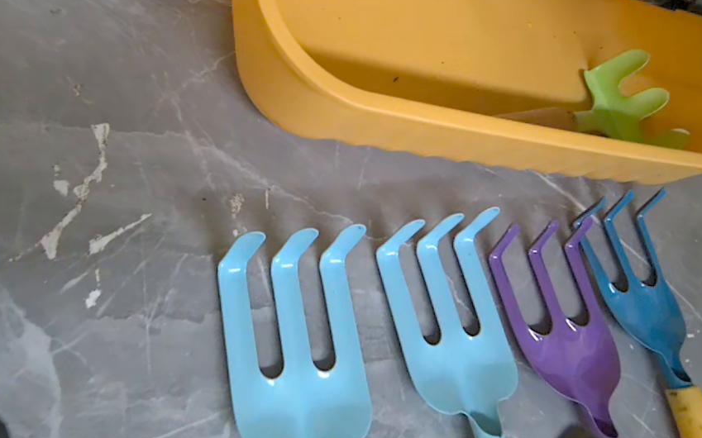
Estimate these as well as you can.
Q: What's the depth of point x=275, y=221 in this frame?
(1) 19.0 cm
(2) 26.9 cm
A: 2
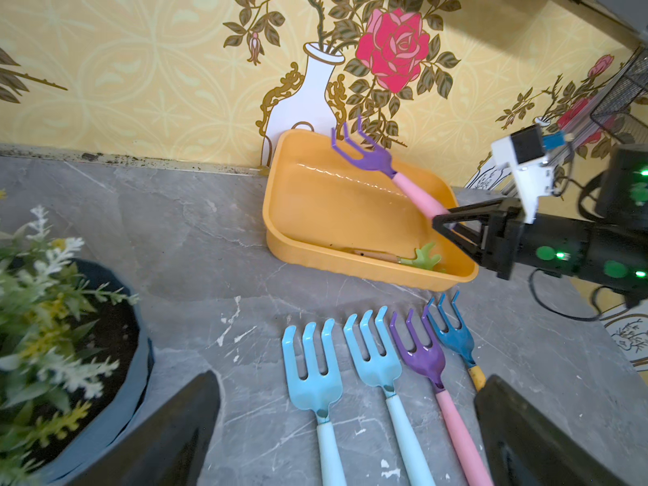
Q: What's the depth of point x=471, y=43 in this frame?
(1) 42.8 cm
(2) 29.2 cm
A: 1
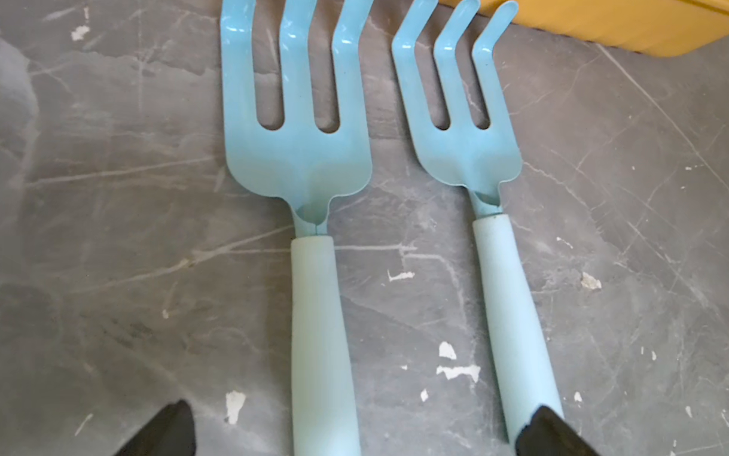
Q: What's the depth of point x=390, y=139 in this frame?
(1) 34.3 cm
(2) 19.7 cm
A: 2
